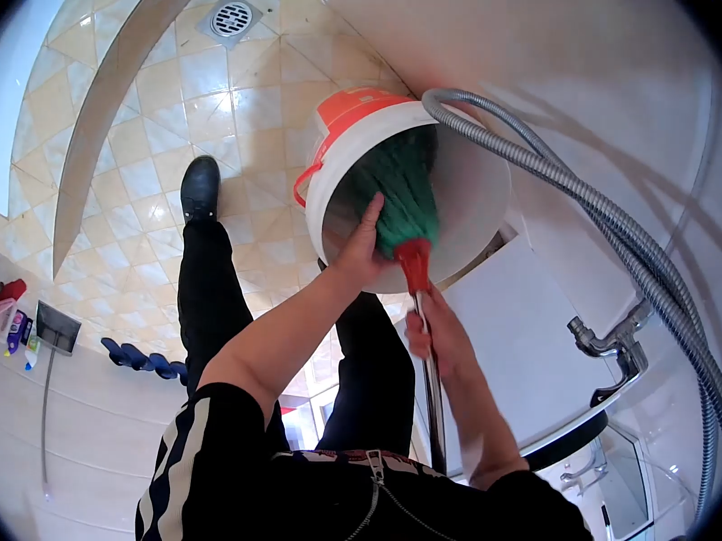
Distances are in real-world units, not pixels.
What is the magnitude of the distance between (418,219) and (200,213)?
47.2 centimetres

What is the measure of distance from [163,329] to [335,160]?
100.4cm

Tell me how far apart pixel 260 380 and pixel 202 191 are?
1.546 ft

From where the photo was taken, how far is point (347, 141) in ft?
0.98

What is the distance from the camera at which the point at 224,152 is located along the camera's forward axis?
0.53 metres

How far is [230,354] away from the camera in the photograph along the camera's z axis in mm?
264

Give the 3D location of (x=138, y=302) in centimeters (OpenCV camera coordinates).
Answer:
(-77.4, 10.9, 74.2)

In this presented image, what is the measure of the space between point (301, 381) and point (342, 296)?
1811 millimetres

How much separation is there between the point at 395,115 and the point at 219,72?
402 millimetres

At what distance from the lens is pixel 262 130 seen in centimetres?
52.8

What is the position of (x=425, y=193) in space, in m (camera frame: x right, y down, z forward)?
(0.105, -0.123, 0.428)

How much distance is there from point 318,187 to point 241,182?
37.9cm

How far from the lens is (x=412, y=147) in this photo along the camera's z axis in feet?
1.51

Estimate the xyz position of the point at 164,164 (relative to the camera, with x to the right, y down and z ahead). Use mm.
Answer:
(-450, -248, 489)

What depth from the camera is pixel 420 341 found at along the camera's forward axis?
0.35 metres

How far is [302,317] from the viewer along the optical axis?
0.31 meters

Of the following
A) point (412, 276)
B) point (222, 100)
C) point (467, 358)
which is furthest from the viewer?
point (222, 100)

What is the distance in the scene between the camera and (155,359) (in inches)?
38.64

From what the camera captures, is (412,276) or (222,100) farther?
(222,100)

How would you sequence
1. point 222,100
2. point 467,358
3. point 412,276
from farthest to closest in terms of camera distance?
point 222,100, point 412,276, point 467,358

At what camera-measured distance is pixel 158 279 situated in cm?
69.5

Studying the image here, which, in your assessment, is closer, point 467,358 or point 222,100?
point 467,358
